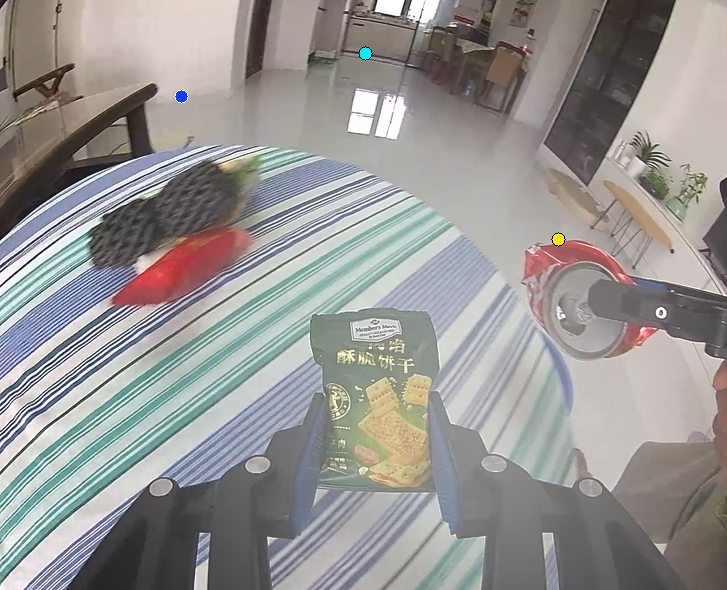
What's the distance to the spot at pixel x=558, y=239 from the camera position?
around 137.8cm

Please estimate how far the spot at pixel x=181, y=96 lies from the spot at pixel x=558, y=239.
around 265.6cm

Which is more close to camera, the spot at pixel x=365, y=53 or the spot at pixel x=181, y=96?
the spot at pixel x=181, y=96

